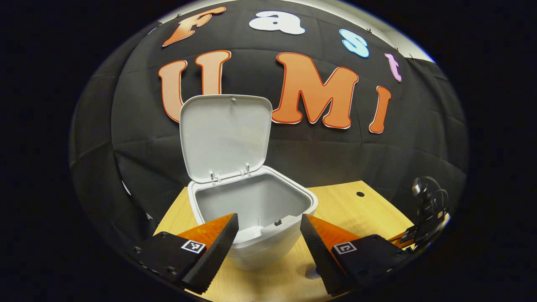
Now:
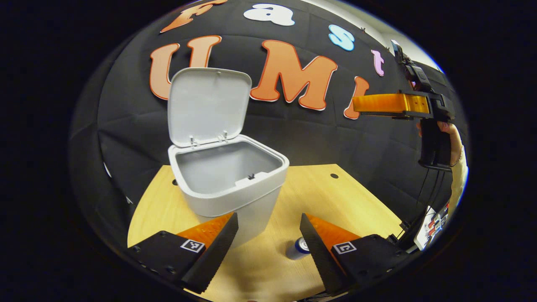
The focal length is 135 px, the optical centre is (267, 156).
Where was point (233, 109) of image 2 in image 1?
[254, 139]
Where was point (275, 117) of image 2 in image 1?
[299, 140]
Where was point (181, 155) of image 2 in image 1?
[201, 191]
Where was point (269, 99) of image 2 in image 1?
[292, 121]
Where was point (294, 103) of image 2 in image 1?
[318, 123]
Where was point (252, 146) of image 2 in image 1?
[276, 179]
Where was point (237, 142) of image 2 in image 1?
[260, 175]
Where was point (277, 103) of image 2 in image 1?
[301, 125]
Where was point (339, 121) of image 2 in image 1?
[365, 137]
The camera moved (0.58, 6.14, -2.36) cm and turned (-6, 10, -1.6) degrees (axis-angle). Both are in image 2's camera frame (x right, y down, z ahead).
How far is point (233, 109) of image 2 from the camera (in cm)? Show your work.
In image 1: (254, 139)
Lens distortion: too large to triangulate
Depth ≈ 34.2 cm
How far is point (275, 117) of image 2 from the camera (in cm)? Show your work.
In image 1: (299, 140)
Lens distortion: too large to triangulate
Depth ≈ 57.6 cm
